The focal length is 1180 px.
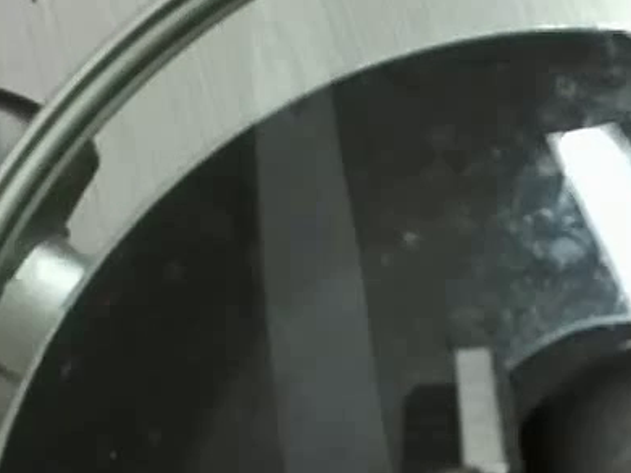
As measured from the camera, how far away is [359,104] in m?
0.232

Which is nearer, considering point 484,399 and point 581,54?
point 484,399

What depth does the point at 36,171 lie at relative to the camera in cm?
22.9

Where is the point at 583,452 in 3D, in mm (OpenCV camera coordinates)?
(36, 29, 157)

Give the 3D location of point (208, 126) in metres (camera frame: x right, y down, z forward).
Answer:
(-0.020, -0.021, 0.235)

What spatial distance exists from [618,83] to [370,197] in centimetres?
5.3

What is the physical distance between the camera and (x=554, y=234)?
21.8 centimetres

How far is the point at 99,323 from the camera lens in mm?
226

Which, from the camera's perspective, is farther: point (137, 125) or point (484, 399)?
point (137, 125)

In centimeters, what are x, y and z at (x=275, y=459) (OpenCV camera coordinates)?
(-0.7, 4.0, 21.5)

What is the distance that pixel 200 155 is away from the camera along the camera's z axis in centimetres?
23.3

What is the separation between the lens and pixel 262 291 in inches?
8.83

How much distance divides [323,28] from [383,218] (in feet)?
0.136

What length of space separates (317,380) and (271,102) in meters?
0.056

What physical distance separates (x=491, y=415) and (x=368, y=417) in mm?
74

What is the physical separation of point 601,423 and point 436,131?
85 mm

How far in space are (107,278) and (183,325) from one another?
1.7 cm

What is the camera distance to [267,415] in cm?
21.7

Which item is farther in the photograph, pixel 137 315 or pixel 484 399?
pixel 137 315

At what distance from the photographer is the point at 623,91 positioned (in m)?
0.225

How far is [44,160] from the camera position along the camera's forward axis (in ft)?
0.753
